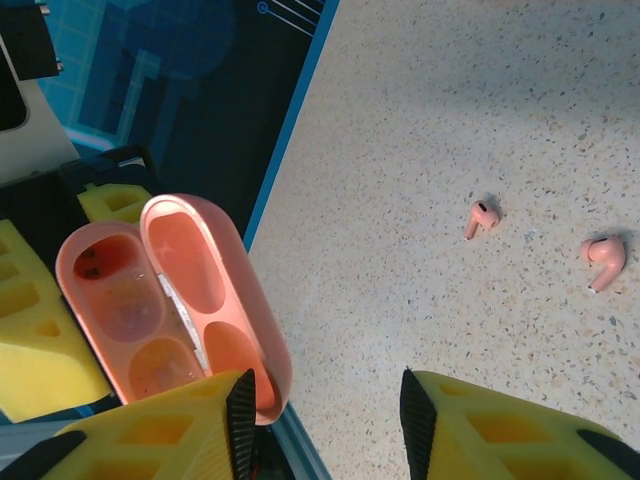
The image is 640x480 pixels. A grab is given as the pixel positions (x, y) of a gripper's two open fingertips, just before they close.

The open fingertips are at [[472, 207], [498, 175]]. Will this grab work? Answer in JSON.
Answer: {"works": false, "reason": "slips"}

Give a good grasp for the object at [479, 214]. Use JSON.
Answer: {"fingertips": [[473, 234], [505, 196]]}

